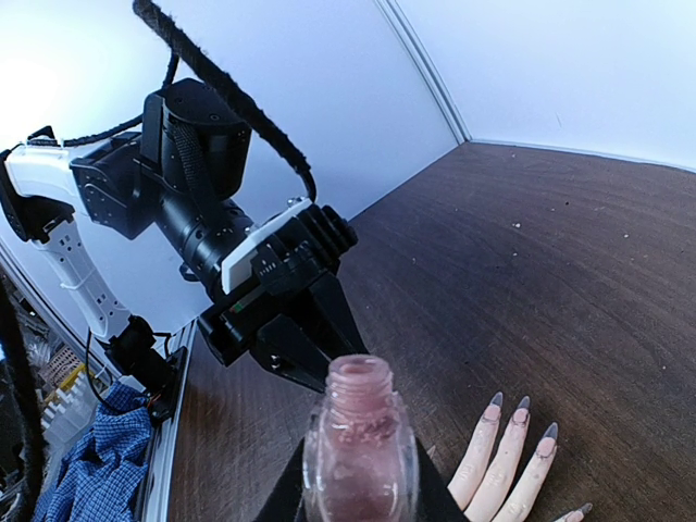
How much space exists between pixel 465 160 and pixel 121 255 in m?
0.723

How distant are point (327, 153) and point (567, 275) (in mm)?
549

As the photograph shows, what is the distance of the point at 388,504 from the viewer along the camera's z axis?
0.204 ft

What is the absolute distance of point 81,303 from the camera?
0.431 meters

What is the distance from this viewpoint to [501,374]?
26.6 cm

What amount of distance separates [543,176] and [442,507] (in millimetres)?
498

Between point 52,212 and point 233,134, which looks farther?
point 52,212

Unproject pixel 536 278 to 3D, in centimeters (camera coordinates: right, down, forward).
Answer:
(17.6, 1.9, 32.5)

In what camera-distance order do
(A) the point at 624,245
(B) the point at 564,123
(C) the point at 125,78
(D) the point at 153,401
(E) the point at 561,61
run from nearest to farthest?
(A) the point at 624,245 < (E) the point at 561,61 < (B) the point at 564,123 < (D) the point at 153,401 < (C) the point at 125,78

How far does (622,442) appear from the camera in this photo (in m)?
0.166

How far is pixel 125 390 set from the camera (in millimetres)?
514

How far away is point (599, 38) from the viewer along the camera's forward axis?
32.7 cm

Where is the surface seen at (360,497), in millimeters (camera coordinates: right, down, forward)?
(1, 49, 65)

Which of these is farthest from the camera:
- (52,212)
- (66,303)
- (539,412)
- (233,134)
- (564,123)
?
(66,303)

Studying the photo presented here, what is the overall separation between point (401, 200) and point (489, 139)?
245 millimetres

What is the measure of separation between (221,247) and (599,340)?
0.278m

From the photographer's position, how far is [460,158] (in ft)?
2.249

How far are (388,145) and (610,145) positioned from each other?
1.494ft

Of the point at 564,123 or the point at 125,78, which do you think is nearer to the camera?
the point at 564,123

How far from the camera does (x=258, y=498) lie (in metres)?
0.284

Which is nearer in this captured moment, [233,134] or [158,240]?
[233,134]

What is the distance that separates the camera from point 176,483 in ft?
1.152

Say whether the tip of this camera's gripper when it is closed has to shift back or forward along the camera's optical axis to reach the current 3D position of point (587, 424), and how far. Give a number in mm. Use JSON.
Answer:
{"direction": "forward", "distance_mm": 98}

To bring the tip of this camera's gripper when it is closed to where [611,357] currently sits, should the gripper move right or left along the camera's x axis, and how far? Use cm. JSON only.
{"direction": "right", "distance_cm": 18.5}

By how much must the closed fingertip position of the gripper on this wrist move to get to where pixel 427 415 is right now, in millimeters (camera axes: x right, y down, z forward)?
(58, 71, 182)

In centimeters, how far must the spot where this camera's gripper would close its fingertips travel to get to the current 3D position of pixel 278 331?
11.4

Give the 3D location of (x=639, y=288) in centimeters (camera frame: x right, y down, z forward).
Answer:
(23.5, 2.4, 23.9)
